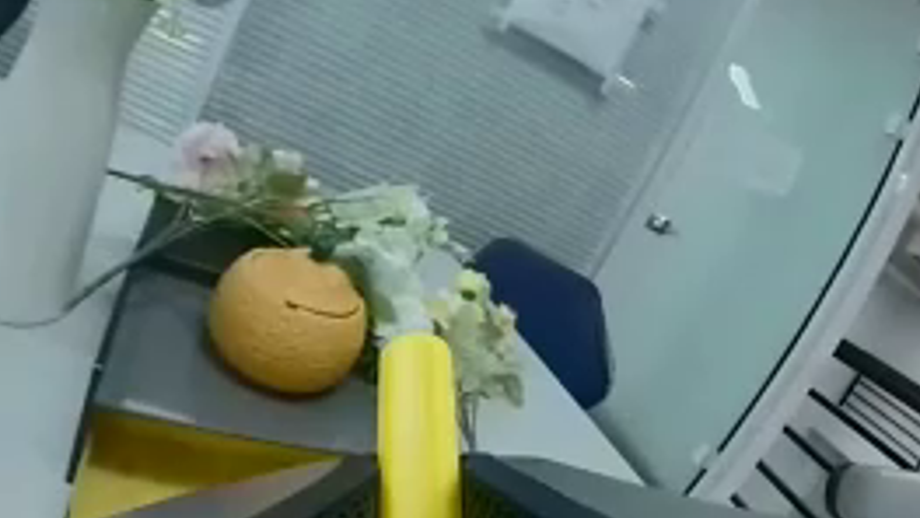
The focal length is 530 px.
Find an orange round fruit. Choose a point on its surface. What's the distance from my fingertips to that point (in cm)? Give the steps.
Where the fingertips would meet: at (453, 439), depth ≈ 11.0 cm
Orange round fruit: at (285, 309), depth ≈ 28.2 cm
Forward = object depth - fingertip depth = 28.2 - 11.0 = 17.2 cm
Right of the fingertips ≈ -8.1 cm
Down from the fingertips ≈ 0.9 cm
Straight-line distance = sqrt(forward^2 + right^2 + down^2) = sqrt(17.2^2 + (-8.1)^2 + 0.9^2) = 19.0 cm
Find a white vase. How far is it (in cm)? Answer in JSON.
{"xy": [36, 187], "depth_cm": 28.7}
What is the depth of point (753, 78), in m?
1.836
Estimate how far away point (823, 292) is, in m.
1.558
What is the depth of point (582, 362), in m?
1.043
